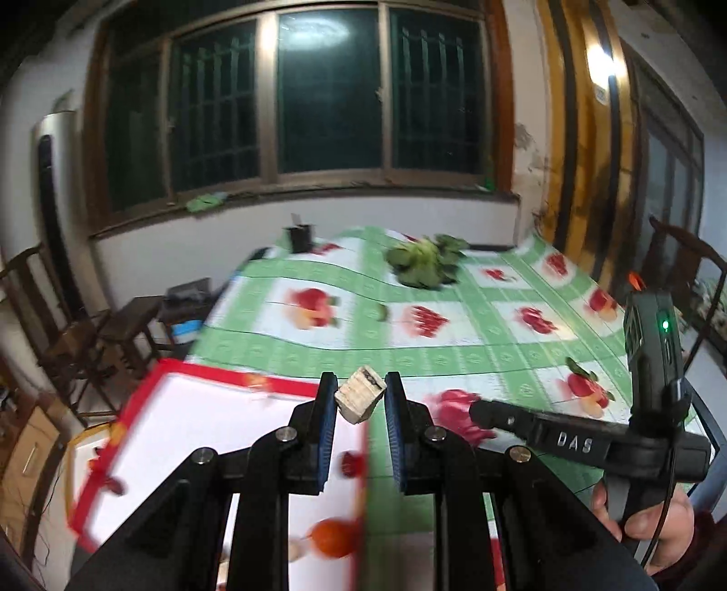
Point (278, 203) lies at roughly 1273 millimetres from the camera.
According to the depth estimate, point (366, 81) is 1151 millimetres from the camera.
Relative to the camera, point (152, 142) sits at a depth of 1101 millimetres.
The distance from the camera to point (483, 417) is 205 millimetres.
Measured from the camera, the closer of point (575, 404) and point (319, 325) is point (575, 404).
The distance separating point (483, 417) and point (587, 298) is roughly 476 millimetres.
